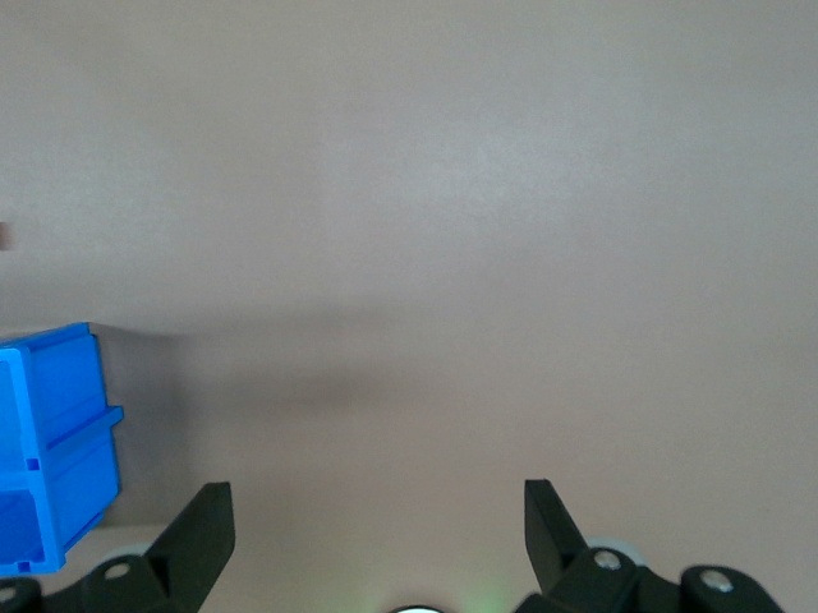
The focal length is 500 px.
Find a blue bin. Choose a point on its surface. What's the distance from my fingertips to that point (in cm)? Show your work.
Where the fingertips would meet: at (379, 488), depth ≈ 16.4 cm
Blue bin: at (58, 459), depth ≈ 53.8 cm
Ahead = object depth - fingertip depth = 53.8 - 16.4 = 37.4 cm
Right of the fingertips ≈ -37.8 cm
Down from the fingertips ≈ 10.6 cm
Total distance = sqrt(ahead^2 + right^2 + down^2) = sqrt(37.4^2 + (-37.8)^2 + 10.6^2) = 54.2 cm
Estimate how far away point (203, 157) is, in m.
0.605
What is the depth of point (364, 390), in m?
0.651
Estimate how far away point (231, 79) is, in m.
0.590
